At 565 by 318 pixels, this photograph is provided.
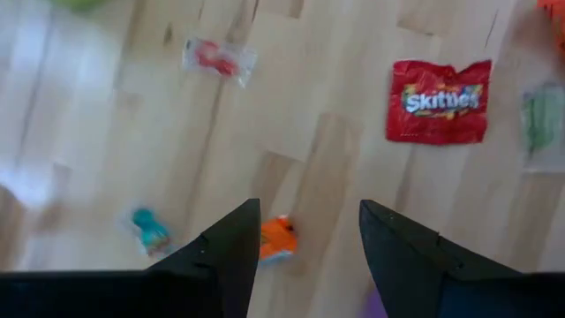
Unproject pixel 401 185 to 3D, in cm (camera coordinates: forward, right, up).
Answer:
(25.4, 10.4, -2.2)

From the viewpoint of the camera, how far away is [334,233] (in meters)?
0.26

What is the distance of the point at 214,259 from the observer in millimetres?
62

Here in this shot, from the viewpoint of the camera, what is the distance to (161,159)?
11.44 inches

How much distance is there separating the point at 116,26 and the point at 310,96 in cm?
22.1

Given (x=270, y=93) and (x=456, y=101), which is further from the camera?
(x=270, y=93)

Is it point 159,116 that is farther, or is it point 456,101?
point 159,116

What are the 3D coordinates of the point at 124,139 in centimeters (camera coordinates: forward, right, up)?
(29.7, -16.7, 2.3)

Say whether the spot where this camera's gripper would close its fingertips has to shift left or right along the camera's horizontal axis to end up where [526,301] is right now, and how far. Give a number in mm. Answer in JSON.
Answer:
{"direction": "right", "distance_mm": 25}

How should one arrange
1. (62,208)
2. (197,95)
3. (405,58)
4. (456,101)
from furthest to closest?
(62,208) > (197,95) > (405,58) > (456,101)

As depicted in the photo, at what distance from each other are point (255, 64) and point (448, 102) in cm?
17.4

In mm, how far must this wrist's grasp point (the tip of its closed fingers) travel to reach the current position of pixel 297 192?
160

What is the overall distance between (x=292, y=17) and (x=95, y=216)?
28.8 centimetres

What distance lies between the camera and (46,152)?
0.31 meters

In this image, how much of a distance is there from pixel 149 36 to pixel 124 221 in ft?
0.64

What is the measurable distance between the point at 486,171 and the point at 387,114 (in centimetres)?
9.7

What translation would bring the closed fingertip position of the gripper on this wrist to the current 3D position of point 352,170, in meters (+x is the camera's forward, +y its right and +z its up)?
(0.152, 0.052, 0.011)

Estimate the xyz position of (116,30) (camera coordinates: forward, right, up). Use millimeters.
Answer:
(299, -177, 138)

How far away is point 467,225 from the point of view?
245 mm

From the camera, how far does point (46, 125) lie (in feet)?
1.02

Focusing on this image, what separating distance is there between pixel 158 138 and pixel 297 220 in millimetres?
163

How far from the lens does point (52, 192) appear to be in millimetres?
311

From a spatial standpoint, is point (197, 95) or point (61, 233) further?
point (61, 233)

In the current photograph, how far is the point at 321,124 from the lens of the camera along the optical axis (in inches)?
10.45

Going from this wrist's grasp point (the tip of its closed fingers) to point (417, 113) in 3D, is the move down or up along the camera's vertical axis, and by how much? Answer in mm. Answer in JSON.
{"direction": "up", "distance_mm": 60}

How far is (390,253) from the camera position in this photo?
0.266 ft

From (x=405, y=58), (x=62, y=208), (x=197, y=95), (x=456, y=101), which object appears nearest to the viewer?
(x=456, y=101)
